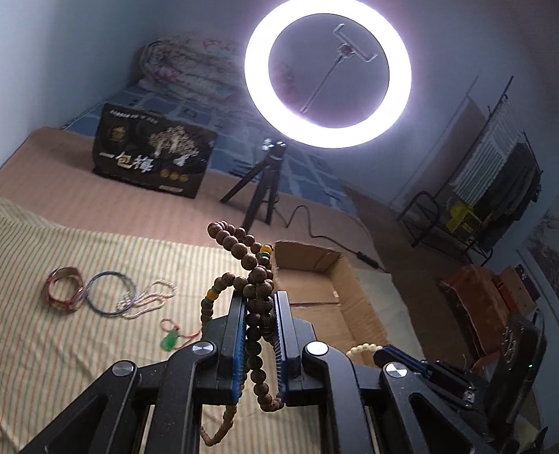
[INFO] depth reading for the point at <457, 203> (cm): 191.2
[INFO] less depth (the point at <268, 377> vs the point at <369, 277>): point at <268, 377>
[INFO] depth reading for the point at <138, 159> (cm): 43.2
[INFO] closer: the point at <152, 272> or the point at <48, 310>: point at <48, 310>
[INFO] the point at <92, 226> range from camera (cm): 33.8
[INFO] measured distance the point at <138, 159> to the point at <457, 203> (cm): 238.4
